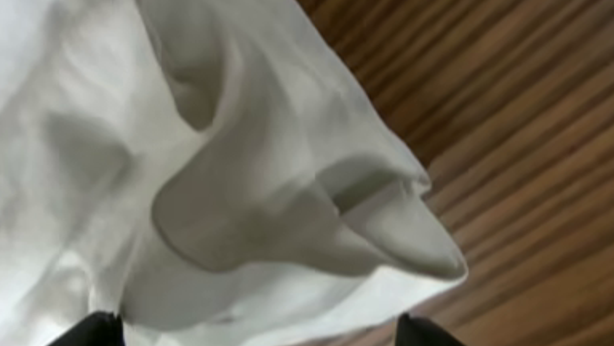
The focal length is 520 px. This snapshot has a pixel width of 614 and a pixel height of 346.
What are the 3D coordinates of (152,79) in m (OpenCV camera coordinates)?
(-0.040, -0.024, 0.129)

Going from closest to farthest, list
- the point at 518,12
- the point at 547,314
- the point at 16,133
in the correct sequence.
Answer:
the point at 518,12 < the point at 16,133 < the point at 547,314

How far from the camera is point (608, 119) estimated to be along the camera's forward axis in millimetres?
134

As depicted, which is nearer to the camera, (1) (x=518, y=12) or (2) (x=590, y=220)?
(1) (x=518, y=12)

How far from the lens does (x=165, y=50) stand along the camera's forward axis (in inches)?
4.99

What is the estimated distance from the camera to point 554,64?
0.127 m

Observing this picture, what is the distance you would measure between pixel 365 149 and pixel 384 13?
0.112 feet

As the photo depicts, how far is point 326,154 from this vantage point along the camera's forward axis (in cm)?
13.5

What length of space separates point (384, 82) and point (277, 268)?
5.7cm

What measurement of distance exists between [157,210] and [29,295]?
69 millimetres

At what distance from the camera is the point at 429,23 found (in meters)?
0.124

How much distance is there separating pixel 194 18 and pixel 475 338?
0.446 ft

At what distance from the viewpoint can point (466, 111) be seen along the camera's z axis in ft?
0.445

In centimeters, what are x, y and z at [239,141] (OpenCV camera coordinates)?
(-1.8, -0.8, 13.4)

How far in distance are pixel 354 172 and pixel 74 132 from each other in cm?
7.9

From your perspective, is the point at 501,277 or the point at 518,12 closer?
the point at 518,12

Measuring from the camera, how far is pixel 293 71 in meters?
0.127

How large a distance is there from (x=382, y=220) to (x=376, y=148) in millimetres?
21

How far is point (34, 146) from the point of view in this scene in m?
0.145

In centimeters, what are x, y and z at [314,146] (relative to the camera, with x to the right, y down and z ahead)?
(0.2, -0.7, 13.4)

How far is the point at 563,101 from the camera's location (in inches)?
5.20

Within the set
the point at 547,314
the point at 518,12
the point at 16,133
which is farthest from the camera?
the point at 547,314
